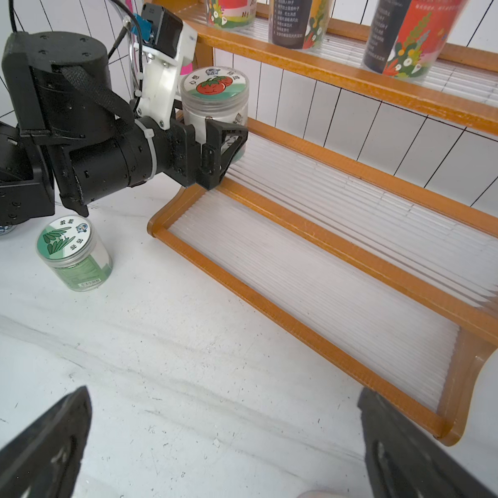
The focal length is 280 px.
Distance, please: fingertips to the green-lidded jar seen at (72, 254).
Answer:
I estimate 37.0 centimeters.
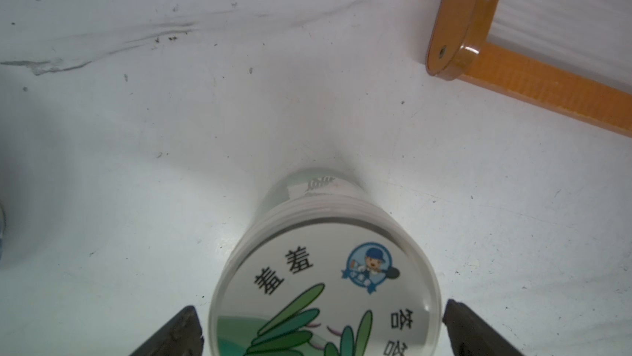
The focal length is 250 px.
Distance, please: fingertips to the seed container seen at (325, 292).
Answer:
I estimate 1.8 centimeters.
